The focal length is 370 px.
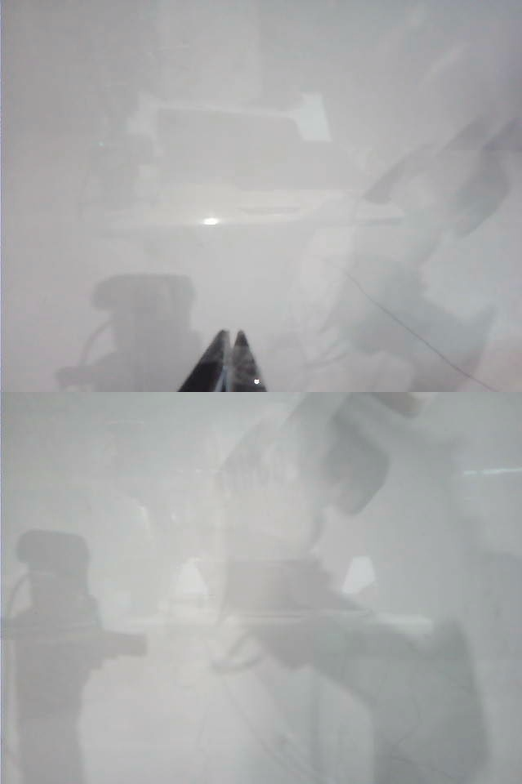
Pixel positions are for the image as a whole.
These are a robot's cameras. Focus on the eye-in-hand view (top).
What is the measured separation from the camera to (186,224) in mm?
328

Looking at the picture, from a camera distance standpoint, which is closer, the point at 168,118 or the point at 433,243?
the point at 168,118

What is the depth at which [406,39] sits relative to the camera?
1.079 ft

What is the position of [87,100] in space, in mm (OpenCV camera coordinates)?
(-141, -76, 291)

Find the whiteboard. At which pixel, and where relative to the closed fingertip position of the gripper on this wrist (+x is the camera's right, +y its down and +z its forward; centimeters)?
(261, 107), offset (0.4, -11.5, 22.2)

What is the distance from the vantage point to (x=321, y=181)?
350 millimetres

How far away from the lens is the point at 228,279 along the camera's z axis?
361mm

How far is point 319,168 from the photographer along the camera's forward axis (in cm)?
34.4

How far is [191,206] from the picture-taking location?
0.32 meters

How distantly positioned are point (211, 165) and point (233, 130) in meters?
0.04

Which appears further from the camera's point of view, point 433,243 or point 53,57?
point 433,243

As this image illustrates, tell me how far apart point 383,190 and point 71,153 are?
0.29 m

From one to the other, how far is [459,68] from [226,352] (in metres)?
0.36

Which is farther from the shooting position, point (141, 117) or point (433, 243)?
point (433, 243)

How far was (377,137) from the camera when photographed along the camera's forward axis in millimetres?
350

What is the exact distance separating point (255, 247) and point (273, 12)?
0.21 metres

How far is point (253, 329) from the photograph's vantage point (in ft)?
1.26

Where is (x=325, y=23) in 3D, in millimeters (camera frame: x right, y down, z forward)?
(48, -144, 309)
